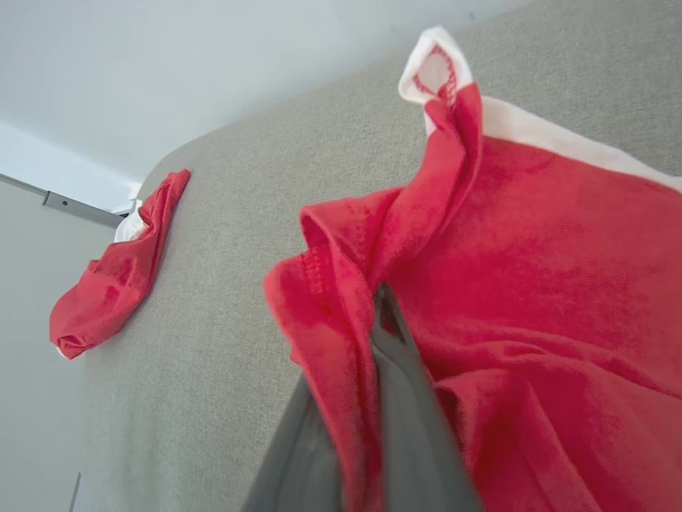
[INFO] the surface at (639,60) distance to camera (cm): 16.4
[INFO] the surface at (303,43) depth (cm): 50.0
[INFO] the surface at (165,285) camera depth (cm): 41.9
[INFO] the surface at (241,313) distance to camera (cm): 29.8
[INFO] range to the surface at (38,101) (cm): 83.7
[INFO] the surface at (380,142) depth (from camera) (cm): 26.5
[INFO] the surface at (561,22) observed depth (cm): 20.7
